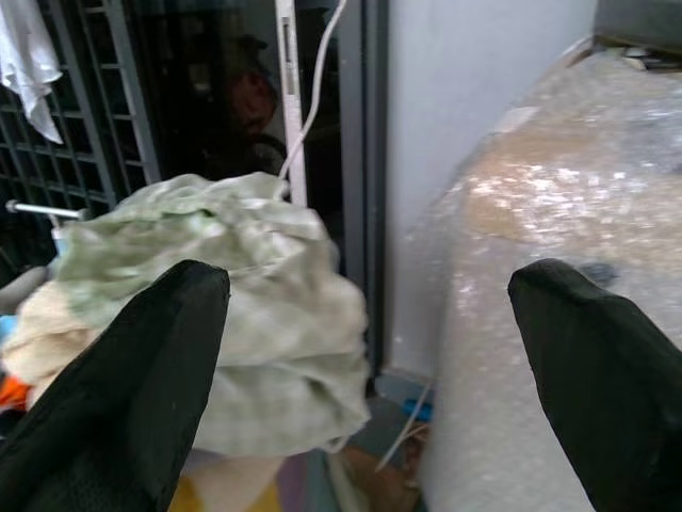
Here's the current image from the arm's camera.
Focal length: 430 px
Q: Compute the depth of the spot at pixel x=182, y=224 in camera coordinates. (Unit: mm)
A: 375 millimeters
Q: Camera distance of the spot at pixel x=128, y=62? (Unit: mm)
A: 973 millimeters
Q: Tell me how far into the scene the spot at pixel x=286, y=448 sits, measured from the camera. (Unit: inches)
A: 11.7 inches
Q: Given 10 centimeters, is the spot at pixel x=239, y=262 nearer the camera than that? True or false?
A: false
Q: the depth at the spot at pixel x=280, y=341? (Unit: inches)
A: 11.3 inches
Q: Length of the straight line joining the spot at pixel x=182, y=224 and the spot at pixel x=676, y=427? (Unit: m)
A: 0.369 meters
